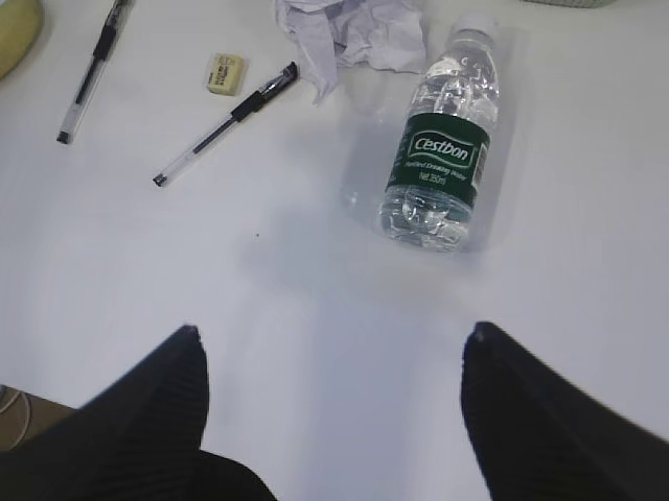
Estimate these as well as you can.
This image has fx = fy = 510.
Operator: Should the arm shift up or down, in the image from its camera, to be aimed at the small yellow eraser?
Robot: up
Operator: State the distance between the gripper fingertips and the crumpled waste paper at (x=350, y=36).
Robot: 35.3 cm
Operator: Distance the end effector must still advance to draw level with the small yellow eraser?
Robot: 34.4 cm
Operator: Where's the small yellow eraser relative to the claw, left or right?
Robot: left
